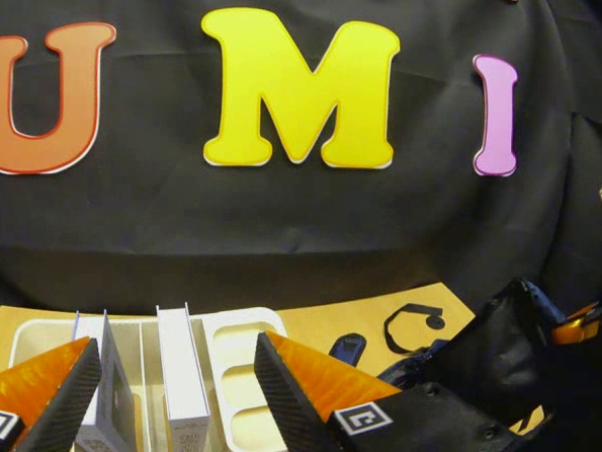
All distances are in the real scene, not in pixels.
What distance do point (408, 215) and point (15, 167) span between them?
0.72 meters

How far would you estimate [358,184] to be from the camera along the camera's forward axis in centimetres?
56.9

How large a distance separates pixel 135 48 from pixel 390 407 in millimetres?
513

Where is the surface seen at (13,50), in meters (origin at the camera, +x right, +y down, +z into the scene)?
(-0.394, -0.305, 0.259)

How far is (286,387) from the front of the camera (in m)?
0.10

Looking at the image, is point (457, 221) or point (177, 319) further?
point (457, 221)

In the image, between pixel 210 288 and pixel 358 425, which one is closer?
pixel 358 425

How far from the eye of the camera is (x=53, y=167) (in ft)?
1.20

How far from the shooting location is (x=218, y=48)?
395 mm

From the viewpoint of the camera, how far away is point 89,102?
0.35 metres

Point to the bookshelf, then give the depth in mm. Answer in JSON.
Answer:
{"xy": [246, 383], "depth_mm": 294}

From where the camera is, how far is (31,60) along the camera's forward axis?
0.28 metres

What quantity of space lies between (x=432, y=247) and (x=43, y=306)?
836mm

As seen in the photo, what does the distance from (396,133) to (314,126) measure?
0.17 metres

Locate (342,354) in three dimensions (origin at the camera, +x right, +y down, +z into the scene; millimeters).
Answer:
(86, 238, 503)

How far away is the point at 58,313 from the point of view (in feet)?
1.44

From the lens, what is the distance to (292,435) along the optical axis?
89 millimetres

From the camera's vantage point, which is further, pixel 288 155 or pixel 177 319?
pixel 288 155
